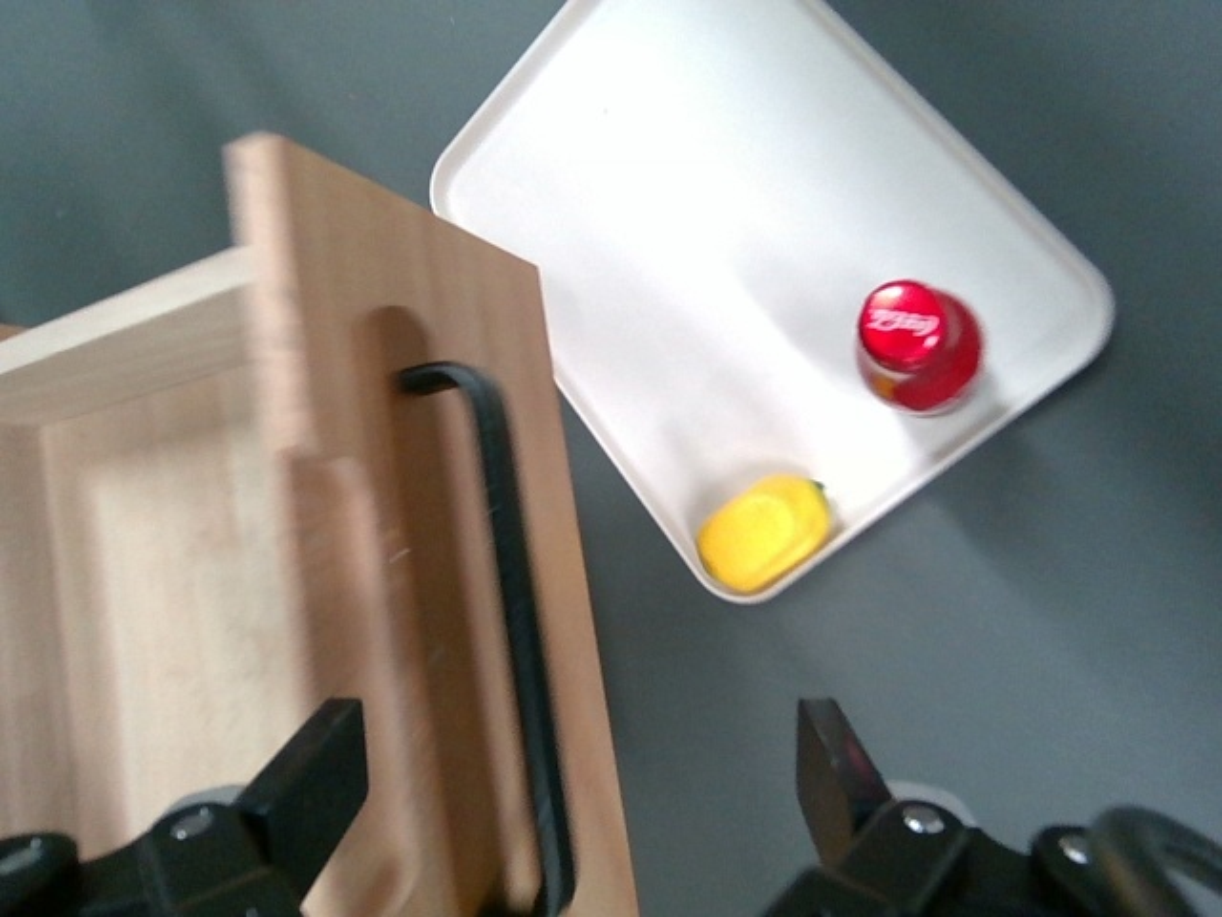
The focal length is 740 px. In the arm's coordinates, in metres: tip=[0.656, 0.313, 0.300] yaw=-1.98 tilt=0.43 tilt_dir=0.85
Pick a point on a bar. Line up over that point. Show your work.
Bar: pixel (512, 629)
Spot straight below the gripper: (812, 546)
Error right in the picture ≈ -0.023 m
Error up in the picture ≈ 0.013 m (measured in the arm's xy plane; from this camera angle, the point appears below the landing spot)
Picture right, in the arm's axes = (cos(yaw), sin(yaw)) = (cos(-1.98), sin(-1.98)) = (-0.398, -0.917)
Picture up, in the arm's axes = (-sin(yaw), cos(yaw)) = (0.917, -0.398)
Move = error right * picture right + error up * picture up = -0.023 * (-0.398, -0.917) + 0.013 * (0.917, -0.398) = (0.021, 0.016) m
New position = tip + move = (0.656, 0.313) + (0.021, 0.016) = (0.677, 0.329) m
Length of the move = sqrt(0.021^2 + 0.016^2) = 0.026 m
Lined up before the move (within 0.02 m)? 0.026 >= 0.02, so no
